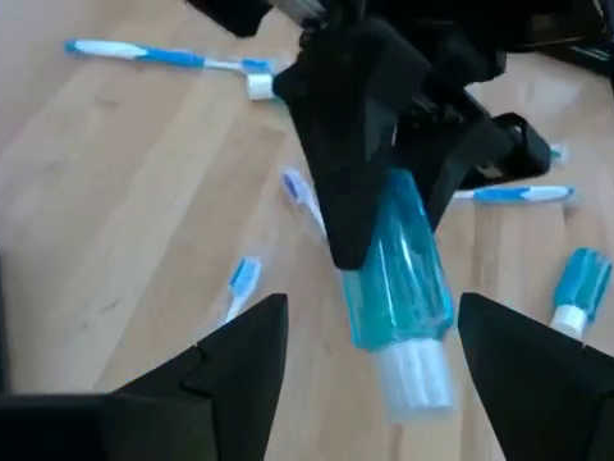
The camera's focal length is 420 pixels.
Prompt: Let's figure out how wide the white cap @ (415,379) is. Report lengths in m.
Response: 0.021

